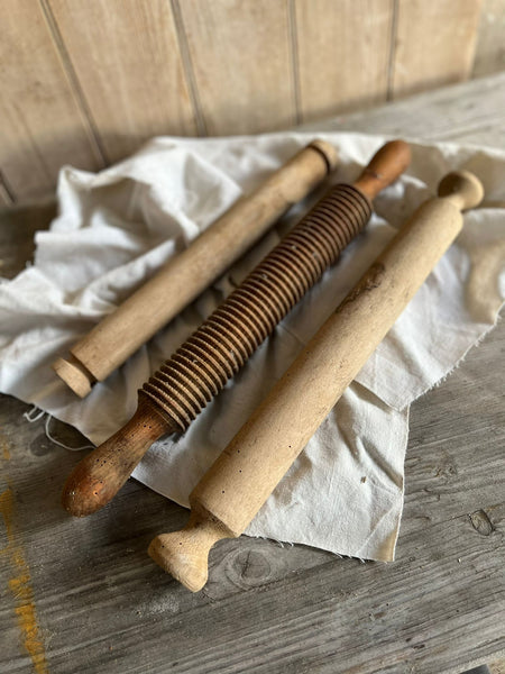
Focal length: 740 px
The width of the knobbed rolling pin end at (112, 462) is 2.8 cm.
